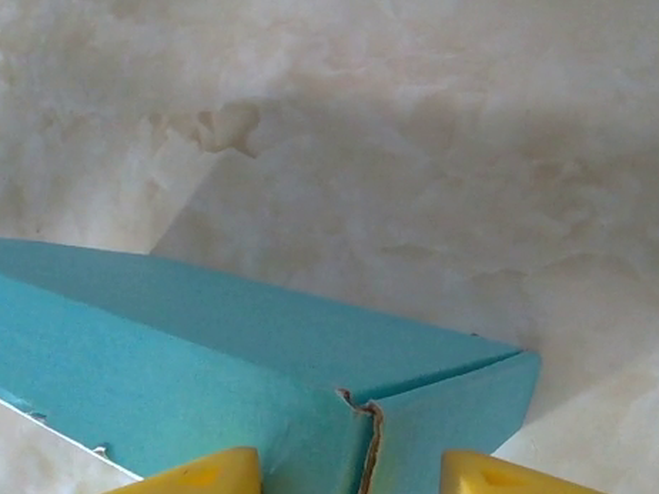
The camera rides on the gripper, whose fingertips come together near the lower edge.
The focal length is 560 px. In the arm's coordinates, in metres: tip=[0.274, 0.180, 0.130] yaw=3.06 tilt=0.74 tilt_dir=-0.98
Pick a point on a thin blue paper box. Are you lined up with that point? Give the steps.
Thin blue paper box: at (157, 359)
Going straight down, the gripper lands at: (353, 478)
Gap right in the image ~ -0.039 m
Gap up in the image ~ 0.019 m
Image right, in the arm's axes = (cos(yaw), sin(yaw)) = (cos(3.06), sin(3.06)) = (-0.997, 0.082)
Image up, in the arm's axes = (-sin(yaw), cos(yaw)) = (-0.082, -0.997)
Move = gap right * image right + gap up * image up = -0.039 * (-0.997, 0.082) + 0.019 * (-0.082, -0.997) = (0.037, -0.022) m
Goal = tip + move = (0.274, 0.180) + (0.037, -0.022) = (0.311, 0.158) m
Length of the move = sqrt(0.037**2 + (-0.022)**2) = 0.043 m
Lined up (within 0.02 m)? 0.043 >= 0.02, so no
